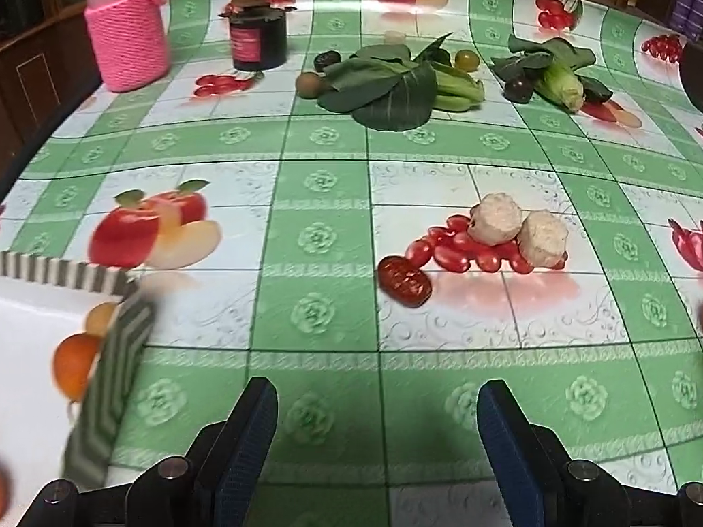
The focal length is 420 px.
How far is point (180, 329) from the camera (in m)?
0.186
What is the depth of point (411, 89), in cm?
29.4
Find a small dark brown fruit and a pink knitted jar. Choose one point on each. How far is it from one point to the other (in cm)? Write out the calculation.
Small dark brown fruit: pixel (401, 281), depth ≈ 19.5 cm
Pink knitted jar: pixel (129, 41), depth ≈ 30.0 cm
Difference in the image plane ≈ 34.2 cm
Depth difference = 30.0 - 19.5 = 10.5 cm
Total distance = √(difference in the image plane² + depth difference²) = √(34.2² + 10.5²) = 35.8 cm
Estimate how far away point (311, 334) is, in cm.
19.0
